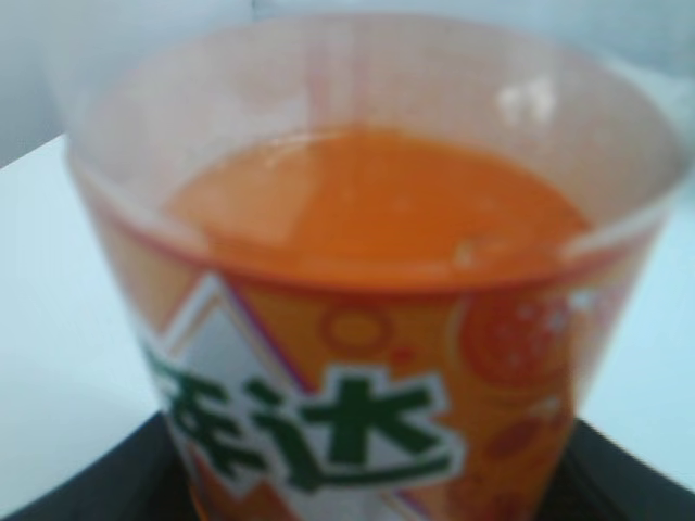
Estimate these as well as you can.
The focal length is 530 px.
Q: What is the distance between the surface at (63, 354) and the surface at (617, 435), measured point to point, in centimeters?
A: 21.0 centimeters
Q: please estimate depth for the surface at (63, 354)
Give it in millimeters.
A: 214 millimeters
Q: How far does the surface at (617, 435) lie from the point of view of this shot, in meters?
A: 0.188 meters
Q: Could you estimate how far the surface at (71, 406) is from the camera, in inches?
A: 7.7 inches
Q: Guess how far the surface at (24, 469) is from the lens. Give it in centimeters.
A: 17.7 centimeters
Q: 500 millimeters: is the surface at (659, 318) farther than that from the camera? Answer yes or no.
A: no
